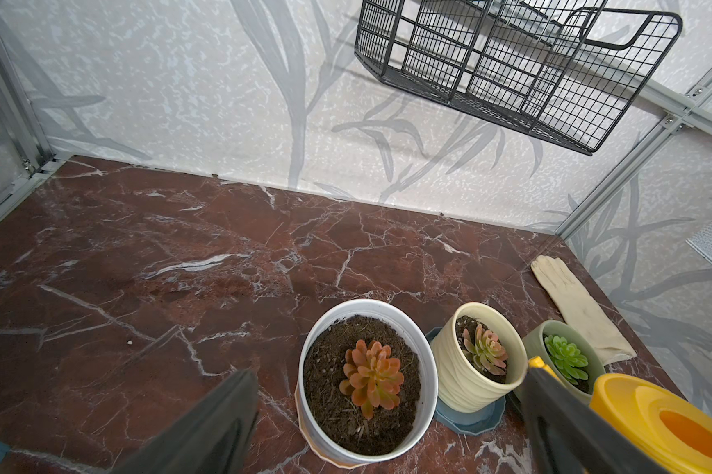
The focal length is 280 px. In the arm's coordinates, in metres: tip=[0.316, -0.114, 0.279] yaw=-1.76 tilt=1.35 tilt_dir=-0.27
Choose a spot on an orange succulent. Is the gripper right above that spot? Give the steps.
Orange succulent: pixel (372, 378)
Spot straight below the gripper: below the picture
Gap right in the picture ≈ 0.043 m
Gap up in the picture ≈ 0.069 m
Picture right, in the arm's axes = (cos(yaw), sin(yaw)) = (cos(-1.76), sin(-1.76)) = (-0.188, -0.982)
Picture up, in the arm's axes = (-sin(yaw), cos(yaw)) = (0.982, -0.188)
Move = gap right * picture right + gap up * picture up = 0.043 * (-0.188, -0.982) + 0.069 * (0.982, -0.188) = (0.060, -0.055) m
New position = tip + move = (0.316, -0.114) + (0.060, -0.055) = (0.376, -0.169) m
Distance to move = sqrt(0.060^2 + (-0.055)^2) = 0.081 m
Lined up (within 0.02 m)? 0.081 >= 0.02, so no
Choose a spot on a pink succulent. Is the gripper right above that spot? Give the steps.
Pink succulent: pixel (485, 350)
Spot straight below the gripper: below the picture
Gap right in the picture ≈ 0.196 m
Gap up in the picture ≈ 0.130 m
Picture right, in the arm's axes = (cos(yaw), sin(yaw)) = (cos(-1.76), sin(-1.76)) = (-0.188, -0.982)
Picture up, in the arm's axes = (-sin(yaw), cos(yaw)) = (0.982, -0.188)
Move = gap right * picture right + gap up * picture up = 0.196 * (-0.188, -0.982) + 0.130 * (0.982, -0.188) = (0.091, -0.217) m
New position = tip + move = (0.316, -0.114) + (0.091, -0.217) = (0.407, -0.331) m
Distance to move = sqrt(0.091^2 + (-0.217)^2) = 0.235 m
Lined up (within 0.02 m)? 0.235 >= 0.02, so no
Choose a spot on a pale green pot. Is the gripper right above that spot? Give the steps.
Pale green pot: pixel (592, 352)
Spot straight below the gripper: below the picture
Gap right in the picture ≈ 0.383 m
Gap up in the picture ≈ 0.156 m
Picture right, in the arm's axes = (cos(yaw), sin(yaw)) = (cos(-1.76), sin(-1.76)) = (-0.188, -0.982)
Picture up, in the arm's axes = (-sin(yaw), cos(yaw)) = (0.982, -0.188)
Move = gap right * picture right + gap up * picture up = 0.383 * (-0.188, -0.982) + 0.156 * (0.982, -0.188) = (0.081, -0.405) m
New position = tip + move = (0.316, -0.114) + (0.081, -0.405) = (0.397, -0.519) m
Distance to move = sqrt(0.081^2 + (-0.405)^2) = 0.413 m
Lined up (within 0.02 m)? 0.413 >= 0.02, so no
